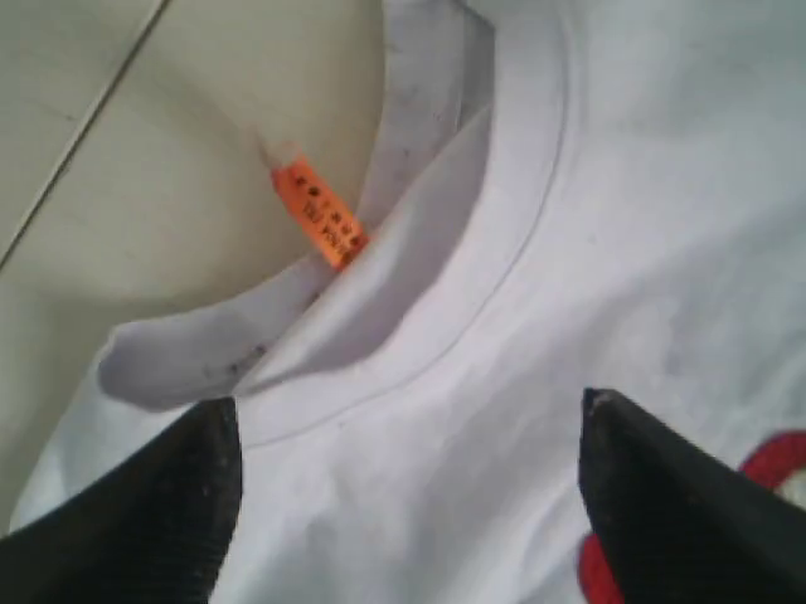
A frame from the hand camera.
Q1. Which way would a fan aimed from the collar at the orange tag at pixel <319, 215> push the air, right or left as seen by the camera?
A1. Left.

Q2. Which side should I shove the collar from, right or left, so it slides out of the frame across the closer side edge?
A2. Left.

